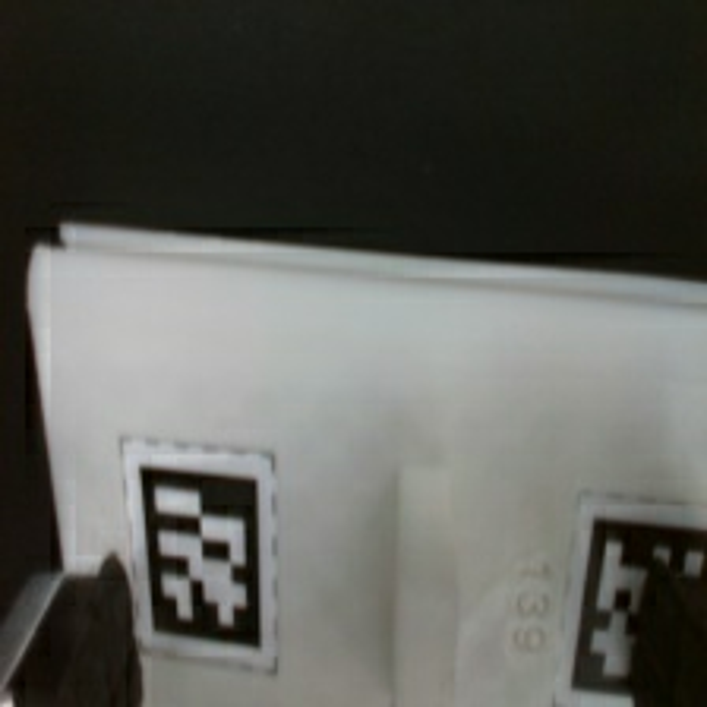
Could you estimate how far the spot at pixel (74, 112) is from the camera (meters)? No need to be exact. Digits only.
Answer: 0.09
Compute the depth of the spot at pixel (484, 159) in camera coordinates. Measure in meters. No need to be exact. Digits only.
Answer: 0.08
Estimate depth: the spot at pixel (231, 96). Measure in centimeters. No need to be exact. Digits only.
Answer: 8
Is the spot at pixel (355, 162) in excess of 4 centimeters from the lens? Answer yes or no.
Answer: Yes.
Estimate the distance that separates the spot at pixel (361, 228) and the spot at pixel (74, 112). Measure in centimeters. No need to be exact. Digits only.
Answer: 5
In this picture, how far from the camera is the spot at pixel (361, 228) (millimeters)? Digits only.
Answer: 86
